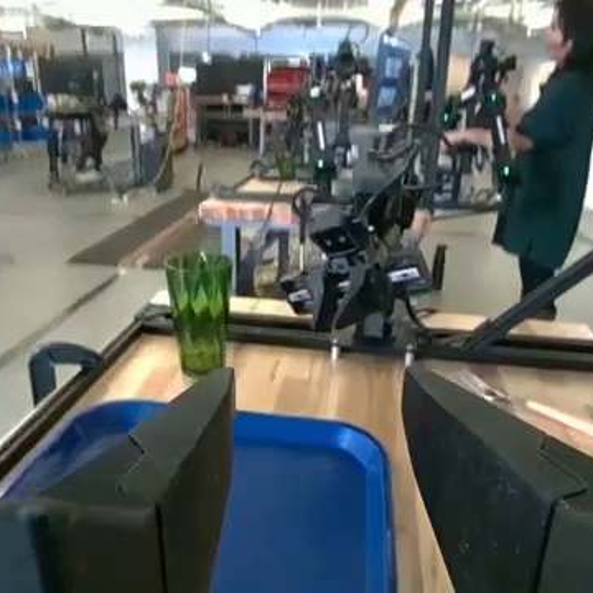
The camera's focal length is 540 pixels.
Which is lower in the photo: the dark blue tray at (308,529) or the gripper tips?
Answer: the dark blue tray at (308,529)
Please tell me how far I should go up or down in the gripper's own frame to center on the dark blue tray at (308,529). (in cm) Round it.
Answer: 30 cm down
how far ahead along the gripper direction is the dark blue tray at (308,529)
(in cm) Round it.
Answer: 29 cm
